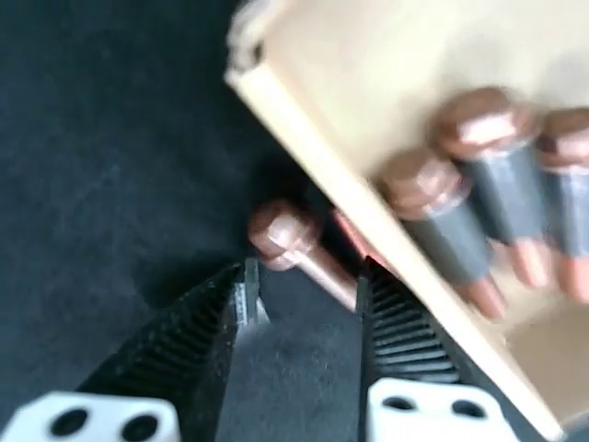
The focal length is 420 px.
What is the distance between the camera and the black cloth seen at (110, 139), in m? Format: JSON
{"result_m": 0.111}
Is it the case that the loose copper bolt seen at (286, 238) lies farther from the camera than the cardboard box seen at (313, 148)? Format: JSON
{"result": true}
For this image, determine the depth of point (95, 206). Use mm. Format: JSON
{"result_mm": 120}
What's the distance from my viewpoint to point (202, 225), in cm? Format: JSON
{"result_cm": 12.5}
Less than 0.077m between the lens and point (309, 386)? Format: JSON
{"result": false}
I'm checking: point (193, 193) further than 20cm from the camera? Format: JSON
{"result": false}
